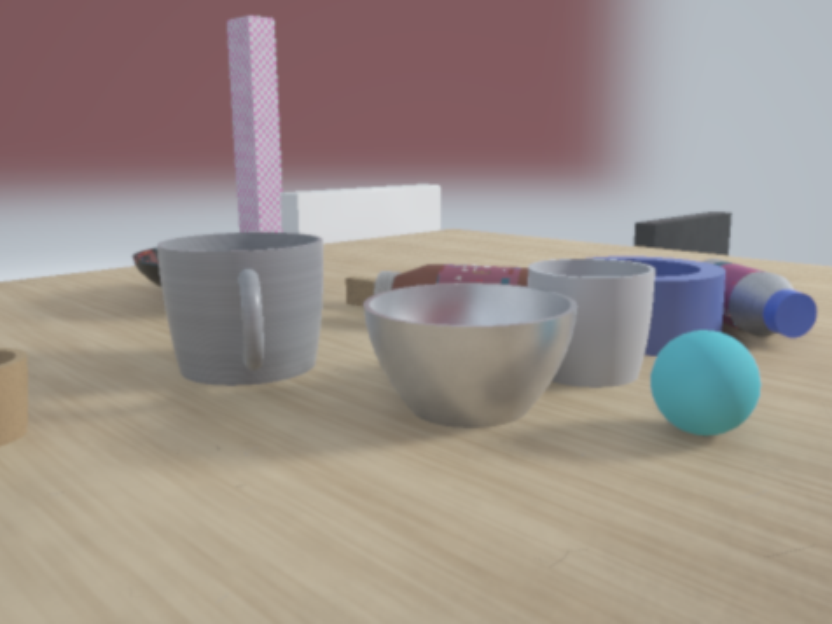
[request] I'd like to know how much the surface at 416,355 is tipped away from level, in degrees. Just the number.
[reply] 76
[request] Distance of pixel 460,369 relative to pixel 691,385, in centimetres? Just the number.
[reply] 9.9
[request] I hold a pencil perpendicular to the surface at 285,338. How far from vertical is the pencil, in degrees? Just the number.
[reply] 83
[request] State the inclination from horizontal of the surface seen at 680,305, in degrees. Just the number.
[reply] 90
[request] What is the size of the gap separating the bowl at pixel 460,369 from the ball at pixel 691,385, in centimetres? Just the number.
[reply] 4.0
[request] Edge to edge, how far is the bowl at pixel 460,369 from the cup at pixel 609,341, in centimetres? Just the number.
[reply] 0.6
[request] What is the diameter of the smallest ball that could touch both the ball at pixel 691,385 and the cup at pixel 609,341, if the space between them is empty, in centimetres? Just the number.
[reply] 4.5
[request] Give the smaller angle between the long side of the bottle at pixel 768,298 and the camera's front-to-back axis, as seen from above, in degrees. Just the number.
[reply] 9
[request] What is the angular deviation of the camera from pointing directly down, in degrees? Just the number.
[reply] 78
